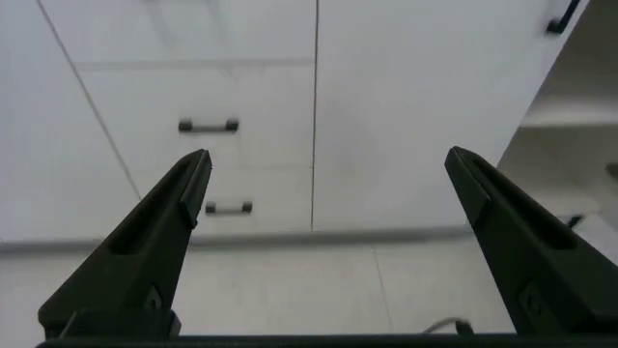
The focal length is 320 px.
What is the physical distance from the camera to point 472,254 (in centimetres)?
86.2

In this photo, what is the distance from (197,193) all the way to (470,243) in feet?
3.05

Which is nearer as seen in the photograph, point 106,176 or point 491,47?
point 491,47

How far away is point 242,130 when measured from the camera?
0.58 metres

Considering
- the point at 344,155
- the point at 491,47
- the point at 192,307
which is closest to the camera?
the point at 491,47

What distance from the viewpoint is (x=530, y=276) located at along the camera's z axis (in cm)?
8.3

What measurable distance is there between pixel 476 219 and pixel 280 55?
1.471ft

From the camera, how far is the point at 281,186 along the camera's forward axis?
68.2 centimetres

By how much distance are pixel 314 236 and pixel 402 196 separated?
0.901 ft

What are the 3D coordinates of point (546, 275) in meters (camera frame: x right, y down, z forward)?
(0.058, 0.023, 0.077)

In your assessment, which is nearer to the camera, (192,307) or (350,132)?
(350,132)

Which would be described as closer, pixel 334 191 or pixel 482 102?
pixel 482 102

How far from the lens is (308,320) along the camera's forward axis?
2.442 feet

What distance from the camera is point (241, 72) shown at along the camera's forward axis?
51.1 cm

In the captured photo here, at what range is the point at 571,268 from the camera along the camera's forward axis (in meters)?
0.07

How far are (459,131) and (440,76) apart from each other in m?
0.13

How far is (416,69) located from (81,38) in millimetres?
519

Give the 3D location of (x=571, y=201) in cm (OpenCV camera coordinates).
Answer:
(69.8, 5.6, 83.0)

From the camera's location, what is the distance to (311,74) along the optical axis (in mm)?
516

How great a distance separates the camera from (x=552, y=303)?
74mm

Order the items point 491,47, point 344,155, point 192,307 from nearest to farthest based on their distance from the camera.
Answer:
point 491,47 < point 344,155 < point 192,307

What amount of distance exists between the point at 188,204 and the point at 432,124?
1.862 ft

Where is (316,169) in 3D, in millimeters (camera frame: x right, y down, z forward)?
(19, -21, 653)
